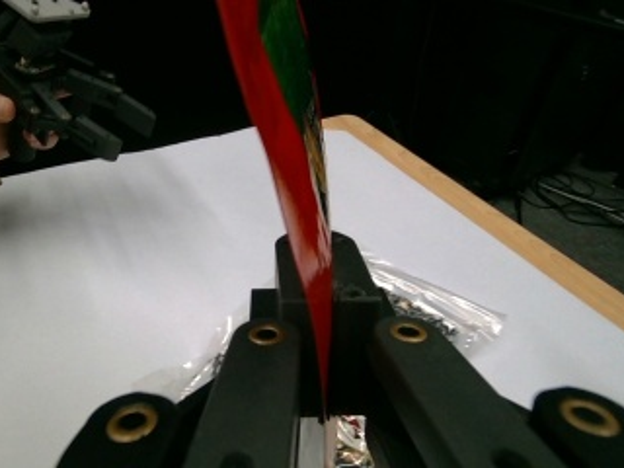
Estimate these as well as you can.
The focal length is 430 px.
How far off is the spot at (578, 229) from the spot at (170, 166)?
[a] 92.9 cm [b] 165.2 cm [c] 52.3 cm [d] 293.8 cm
b
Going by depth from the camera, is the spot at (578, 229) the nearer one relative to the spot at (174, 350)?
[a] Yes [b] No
b
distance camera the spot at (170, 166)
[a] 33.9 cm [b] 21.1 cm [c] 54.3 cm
c
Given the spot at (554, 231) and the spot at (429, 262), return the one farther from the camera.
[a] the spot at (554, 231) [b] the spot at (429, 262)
a
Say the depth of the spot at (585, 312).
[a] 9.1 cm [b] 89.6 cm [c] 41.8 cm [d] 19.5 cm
c
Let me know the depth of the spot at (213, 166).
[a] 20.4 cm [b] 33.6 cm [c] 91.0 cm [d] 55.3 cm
d
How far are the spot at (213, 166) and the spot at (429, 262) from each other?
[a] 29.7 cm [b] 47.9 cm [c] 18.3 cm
a
